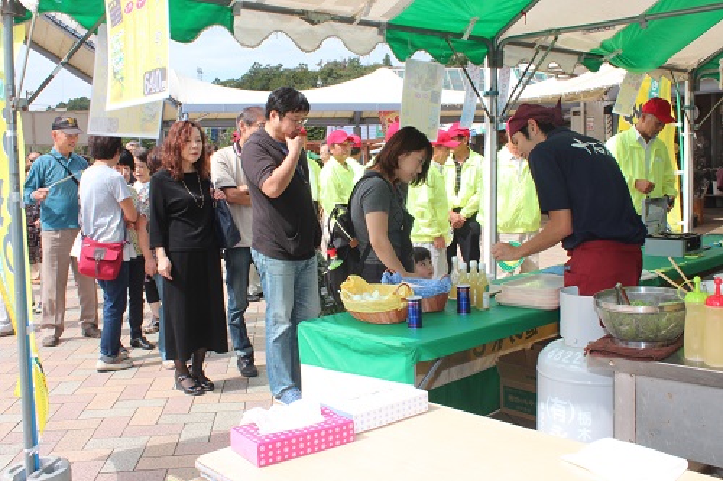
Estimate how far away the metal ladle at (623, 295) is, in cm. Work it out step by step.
Edges: (617, 283), (625, 305)
Real span ≈ 8.6 cm
Span in the image = √((625 - 617)² + (305 - 283)²) = 23 px
Focal length ≈ 690 px
Depth = focal length × real span / span in the image = 690 × 8.6 / 23 = 258.0 cm
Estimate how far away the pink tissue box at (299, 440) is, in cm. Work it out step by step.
Edges: (231, 449), (354, 423)
Real span ≈ 31.0 cm
Span in the image = √((354 - 231)² + (449 - 423)²) = 126 px
Depth = focal length × real span / span in the image = 690 × 31.0 / 126 = 169.8 cm
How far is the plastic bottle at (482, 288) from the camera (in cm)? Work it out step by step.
Edges: (484, 262), (482, 309)
Real span ≈ 21.5 cm
Span in the image = √((484 - 482)² + (309 - 262)²) = 47 px
Depth = focal length × real span / span in the image = 690 × 21.5 / 47 = 315.6 cm
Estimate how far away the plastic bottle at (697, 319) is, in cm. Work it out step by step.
Edges: (698, 276), (692, 361)
Real span ≈ 27.8 cm
Span in the image = √((698 - 692)² + (361 - 276)²) = 85 px
Depth = focal length × real span / span in the image = 690 × 27.8 / 85 = 225.7 cm
